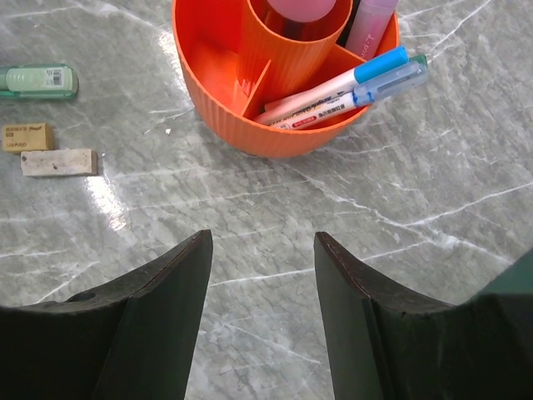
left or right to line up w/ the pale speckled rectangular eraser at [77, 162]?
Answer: left
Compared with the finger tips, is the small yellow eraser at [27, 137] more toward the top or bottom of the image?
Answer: Top.
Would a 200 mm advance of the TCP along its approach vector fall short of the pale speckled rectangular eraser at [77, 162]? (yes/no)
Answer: No.
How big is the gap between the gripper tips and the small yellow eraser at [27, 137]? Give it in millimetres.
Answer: 233
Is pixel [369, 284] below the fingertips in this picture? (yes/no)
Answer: Yes.
